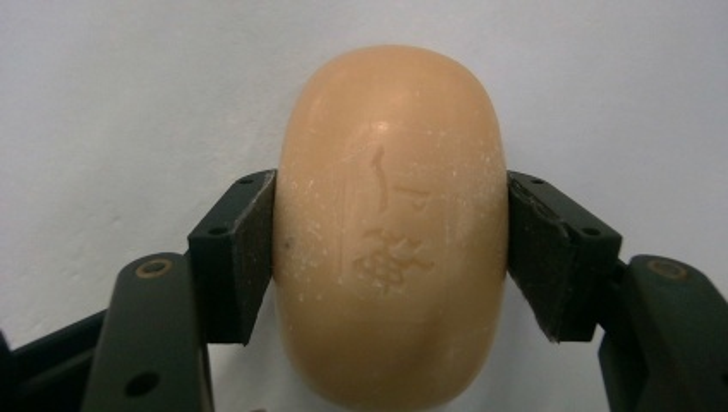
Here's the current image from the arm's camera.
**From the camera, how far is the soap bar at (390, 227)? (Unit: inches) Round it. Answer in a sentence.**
In this image, the depth of the soap bar at (390, 227) is roughly 3 in.

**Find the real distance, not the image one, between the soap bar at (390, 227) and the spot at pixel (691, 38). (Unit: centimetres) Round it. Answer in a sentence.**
The segment joining the soap bar at (390, 227) and the spot at pixel (691, 38) has a length of 12 cm.

